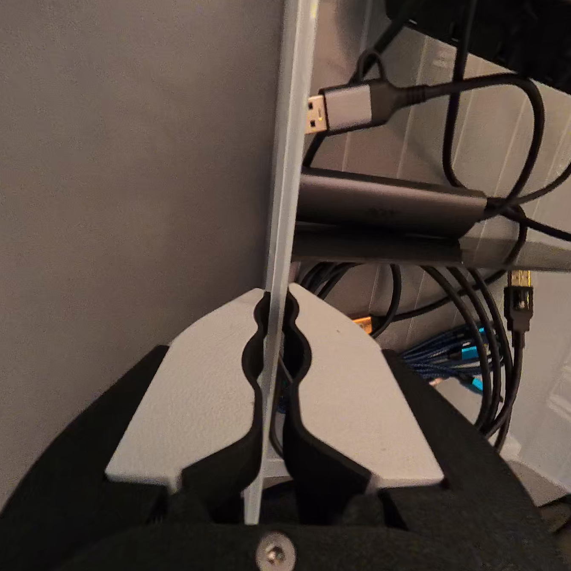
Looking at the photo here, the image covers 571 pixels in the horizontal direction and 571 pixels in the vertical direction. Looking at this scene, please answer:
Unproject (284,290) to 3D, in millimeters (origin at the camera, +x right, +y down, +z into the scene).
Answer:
(-1, 3, 121)

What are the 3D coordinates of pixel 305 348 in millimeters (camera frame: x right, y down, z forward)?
(5, 18, 94)

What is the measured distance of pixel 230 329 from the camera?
0.10 metres

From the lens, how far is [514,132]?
0.21 m

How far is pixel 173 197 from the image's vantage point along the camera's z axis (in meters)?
0.19

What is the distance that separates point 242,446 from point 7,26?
0.20 metres

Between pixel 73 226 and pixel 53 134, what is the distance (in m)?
0.04

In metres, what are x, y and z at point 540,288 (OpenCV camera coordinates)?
(0.172, 0.004, 0.237)

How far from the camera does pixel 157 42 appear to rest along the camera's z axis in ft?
0.56

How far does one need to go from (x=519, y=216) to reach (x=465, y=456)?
19.7 cm

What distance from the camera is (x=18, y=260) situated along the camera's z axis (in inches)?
7.32

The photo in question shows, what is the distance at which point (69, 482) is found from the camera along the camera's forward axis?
0.06 m

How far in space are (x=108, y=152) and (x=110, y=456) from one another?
16.2 cm

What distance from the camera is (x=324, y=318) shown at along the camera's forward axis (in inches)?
4.23

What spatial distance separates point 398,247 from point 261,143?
3.68 inches

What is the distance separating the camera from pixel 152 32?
16.8cm

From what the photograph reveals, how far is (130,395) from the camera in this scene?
7.7 centimetres

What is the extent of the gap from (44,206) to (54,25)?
7.9 cm
